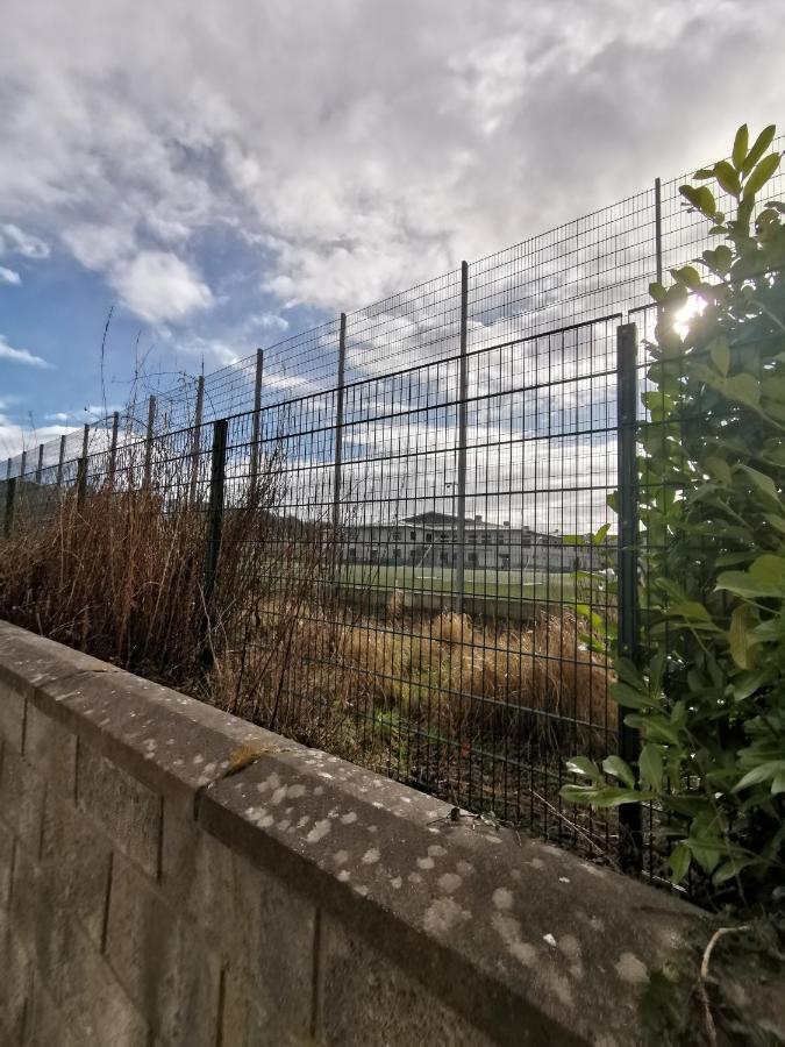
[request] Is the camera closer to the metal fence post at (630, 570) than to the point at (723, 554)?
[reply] no
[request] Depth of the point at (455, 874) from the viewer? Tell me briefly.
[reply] 1.67 m, roughly.
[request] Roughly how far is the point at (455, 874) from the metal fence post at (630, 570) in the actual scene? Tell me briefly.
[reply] Best guess: 1.17 m.
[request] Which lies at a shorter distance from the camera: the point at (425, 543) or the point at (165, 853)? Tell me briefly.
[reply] The point at (165, 853) is closest.
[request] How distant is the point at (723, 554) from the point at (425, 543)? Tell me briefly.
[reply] 1.77 m
